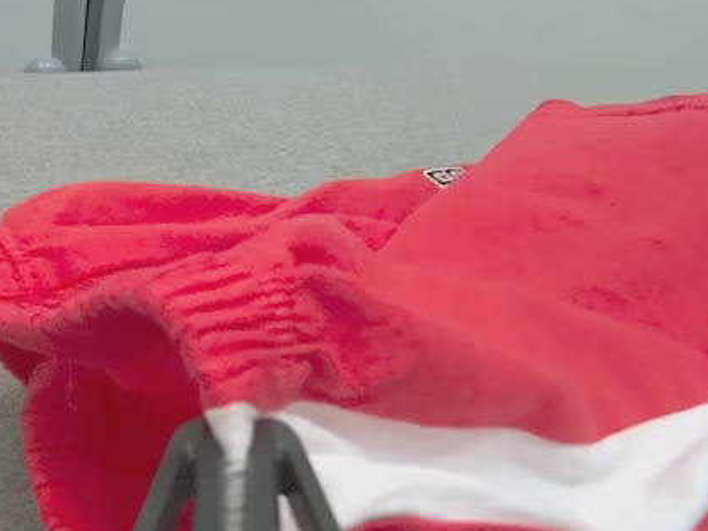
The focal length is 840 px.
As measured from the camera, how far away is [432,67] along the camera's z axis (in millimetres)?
562

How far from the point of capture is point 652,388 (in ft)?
0.662

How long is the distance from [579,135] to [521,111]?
214 mm

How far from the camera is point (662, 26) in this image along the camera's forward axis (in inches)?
45.21

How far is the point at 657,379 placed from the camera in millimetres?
204

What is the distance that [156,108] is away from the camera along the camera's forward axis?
1.331ft

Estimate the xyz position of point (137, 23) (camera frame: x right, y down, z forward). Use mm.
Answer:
(-186, -207, 739)

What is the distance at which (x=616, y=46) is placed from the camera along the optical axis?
3.704ft

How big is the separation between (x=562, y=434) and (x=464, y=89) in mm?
393

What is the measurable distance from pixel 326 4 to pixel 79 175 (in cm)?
56.1

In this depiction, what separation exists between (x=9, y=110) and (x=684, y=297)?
0.285 m

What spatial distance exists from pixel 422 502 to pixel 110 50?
2.223 feet

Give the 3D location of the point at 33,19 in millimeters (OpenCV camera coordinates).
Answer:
(-253, -194, 669)

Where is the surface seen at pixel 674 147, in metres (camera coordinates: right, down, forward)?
(0.099, -0.035, 0.279)

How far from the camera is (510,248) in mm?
238

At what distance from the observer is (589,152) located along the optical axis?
0.295m

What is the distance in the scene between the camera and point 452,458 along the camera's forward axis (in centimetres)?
14.6
